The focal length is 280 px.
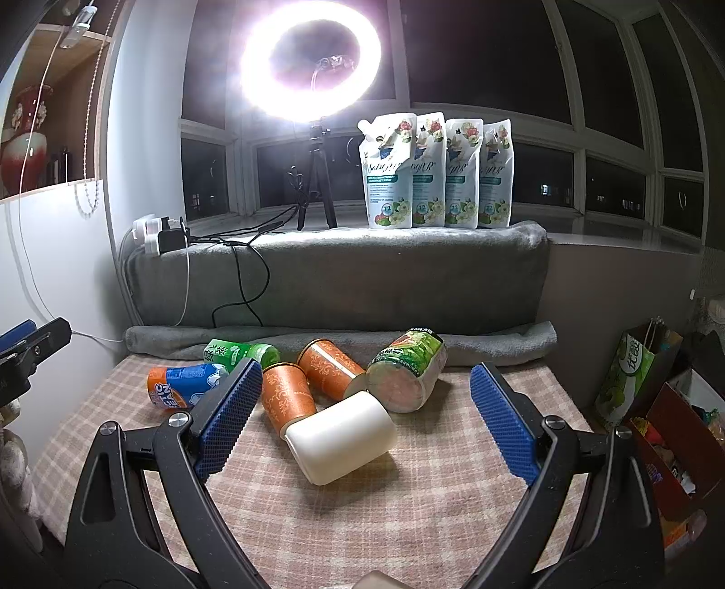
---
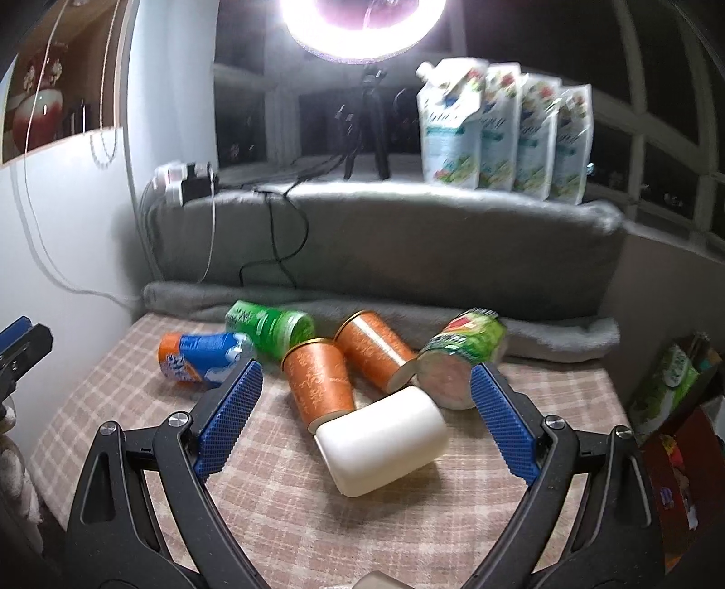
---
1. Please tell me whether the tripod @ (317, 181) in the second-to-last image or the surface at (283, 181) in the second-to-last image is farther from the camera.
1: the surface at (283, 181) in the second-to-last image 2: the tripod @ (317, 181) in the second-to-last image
1
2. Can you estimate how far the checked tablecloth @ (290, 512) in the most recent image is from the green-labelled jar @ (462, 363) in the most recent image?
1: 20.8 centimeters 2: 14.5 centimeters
1
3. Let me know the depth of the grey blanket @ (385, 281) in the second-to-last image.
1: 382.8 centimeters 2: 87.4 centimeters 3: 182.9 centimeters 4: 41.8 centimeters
4
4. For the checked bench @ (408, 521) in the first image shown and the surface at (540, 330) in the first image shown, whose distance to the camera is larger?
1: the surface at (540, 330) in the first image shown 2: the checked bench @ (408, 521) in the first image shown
1
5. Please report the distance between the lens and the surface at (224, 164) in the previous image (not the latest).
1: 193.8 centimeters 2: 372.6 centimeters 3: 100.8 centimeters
3
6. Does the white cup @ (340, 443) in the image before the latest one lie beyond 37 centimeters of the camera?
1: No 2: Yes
1
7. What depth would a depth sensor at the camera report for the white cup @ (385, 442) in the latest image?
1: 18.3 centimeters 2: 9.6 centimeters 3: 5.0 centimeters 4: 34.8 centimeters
1
